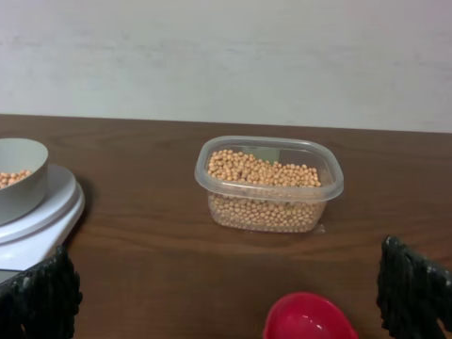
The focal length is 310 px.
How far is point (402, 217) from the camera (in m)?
0.380
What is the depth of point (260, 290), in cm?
28.8
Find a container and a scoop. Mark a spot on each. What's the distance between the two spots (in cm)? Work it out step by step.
Container: pixel (251, 206), depth ~ 32.7 cm
Scoop: pixel (305, 316), depth ~ 24.3 cm
Gap in the image plane ~ 8.5 cm
Depth gap = 32.7 - 24.3 = 8.4 cm
Total distance = sqrt(gap in the image plane**2 + depth gap**2) = sqrt(8.5**2 + 8.4**2) = 12.0 cm
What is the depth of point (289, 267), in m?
0.312
